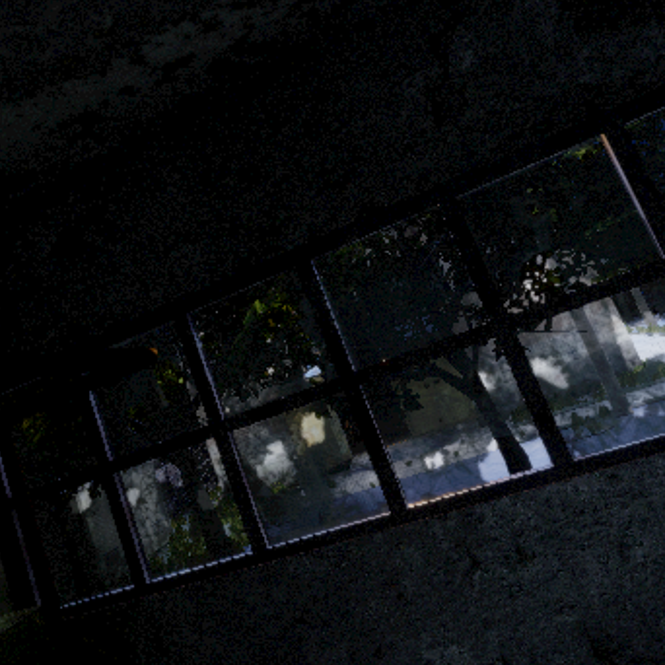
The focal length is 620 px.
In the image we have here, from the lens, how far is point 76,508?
2065 centimetres

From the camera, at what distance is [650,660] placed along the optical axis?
5.04m

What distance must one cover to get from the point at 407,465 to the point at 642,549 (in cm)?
1942

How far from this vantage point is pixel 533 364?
27.0 m

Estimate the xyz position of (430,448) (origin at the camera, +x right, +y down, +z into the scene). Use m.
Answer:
(3.71, 4.54, 26.27)

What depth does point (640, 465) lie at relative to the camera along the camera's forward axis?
5024 millimetres

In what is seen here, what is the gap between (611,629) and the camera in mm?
5085

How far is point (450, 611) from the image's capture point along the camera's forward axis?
5.31 m

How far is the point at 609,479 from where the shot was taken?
16.6 feet

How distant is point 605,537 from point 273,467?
25.2 m

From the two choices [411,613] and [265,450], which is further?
[265,450]

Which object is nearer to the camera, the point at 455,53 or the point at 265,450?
the point at 455,53

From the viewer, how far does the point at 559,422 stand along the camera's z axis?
2276 cm

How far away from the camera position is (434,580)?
5.33m

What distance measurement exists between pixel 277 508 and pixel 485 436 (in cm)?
840

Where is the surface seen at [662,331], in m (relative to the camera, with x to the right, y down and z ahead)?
(17.91, -0.26, 37.89)

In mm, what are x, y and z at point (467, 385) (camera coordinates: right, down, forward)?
(2205, 866, 11183)

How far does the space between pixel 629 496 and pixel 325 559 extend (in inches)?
93.7

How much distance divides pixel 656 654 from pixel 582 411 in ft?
63.6

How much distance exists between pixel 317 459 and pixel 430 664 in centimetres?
2212
